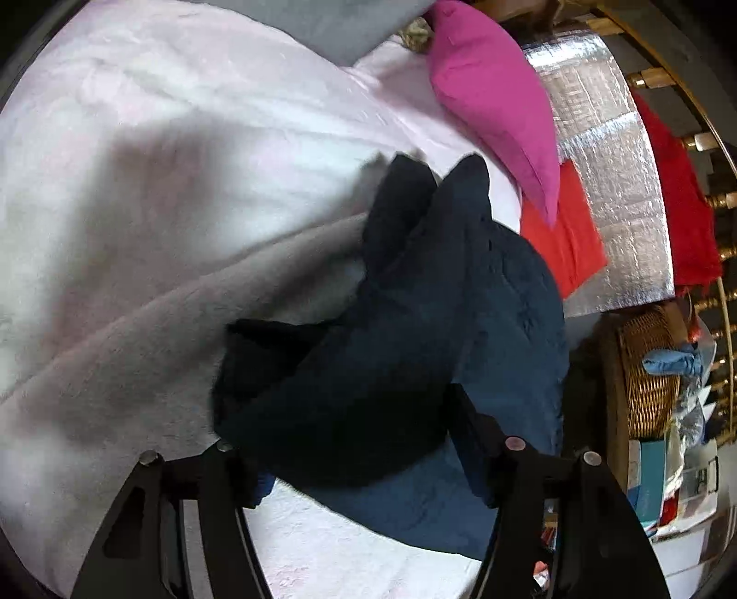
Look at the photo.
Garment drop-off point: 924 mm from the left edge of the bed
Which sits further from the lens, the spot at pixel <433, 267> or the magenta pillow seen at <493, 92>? The magenta pillow seen at <493, 92>
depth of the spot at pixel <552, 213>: Around 44.3 centimetres
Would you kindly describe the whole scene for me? A dark piece of fabric lies crumpled on a pale, soft surface, with black gripper parts reaching in from the bottom edge. Along the upper right are some cushion-like and red items and a shiny silver sheet. Farther right, there are wooden railings and assorted household clutter.
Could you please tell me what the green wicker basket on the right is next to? The wicker basket is actually brown, and it sits beside wooden railings.
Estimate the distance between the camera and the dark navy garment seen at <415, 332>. Around 11.4 centimetres
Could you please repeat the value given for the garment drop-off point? The value given for the garment drop-off point is 924 mm.
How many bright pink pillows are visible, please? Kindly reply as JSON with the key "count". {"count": 1}
